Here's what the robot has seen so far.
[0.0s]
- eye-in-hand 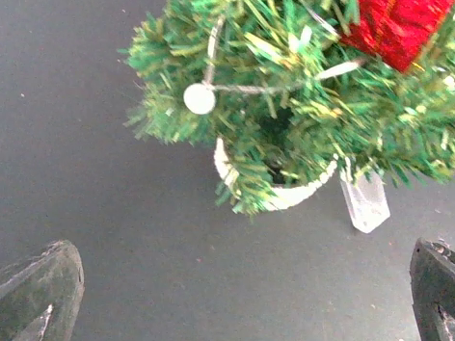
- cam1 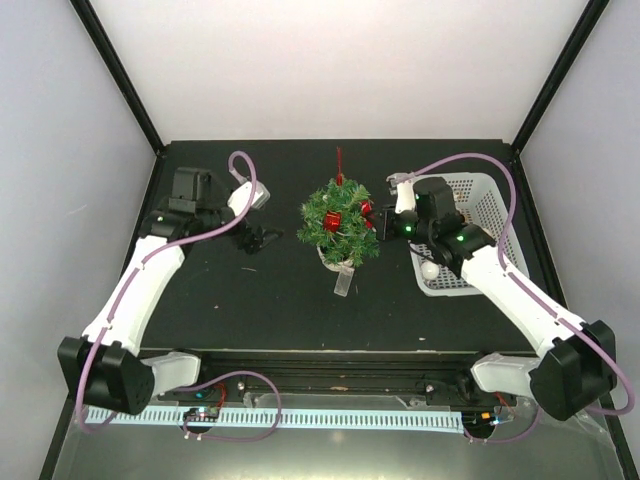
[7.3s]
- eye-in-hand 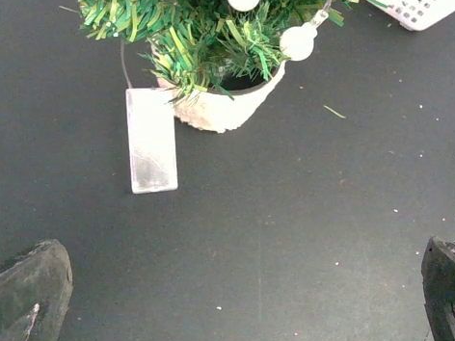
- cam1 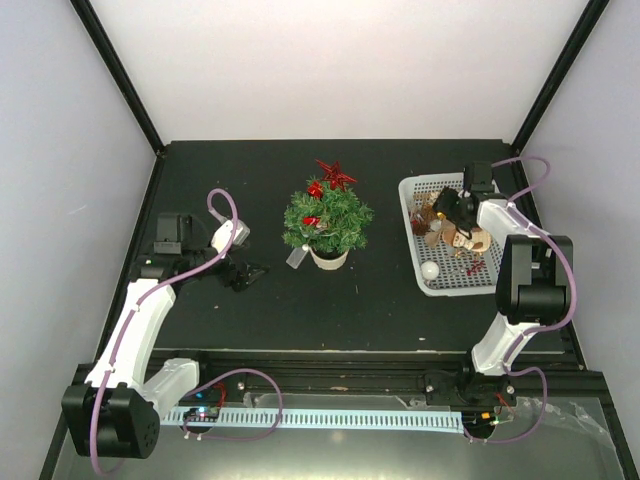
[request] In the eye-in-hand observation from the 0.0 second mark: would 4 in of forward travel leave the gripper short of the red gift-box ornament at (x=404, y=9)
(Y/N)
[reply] N
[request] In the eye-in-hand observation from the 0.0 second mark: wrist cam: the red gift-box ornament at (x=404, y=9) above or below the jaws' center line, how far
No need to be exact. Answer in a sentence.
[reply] In the gripper's frame, the red gift-box ornament at (x=404, y=9) sits relative to its pointing line, up or down, at 2 in up.
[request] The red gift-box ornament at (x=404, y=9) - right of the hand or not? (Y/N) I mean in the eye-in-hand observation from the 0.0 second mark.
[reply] Y
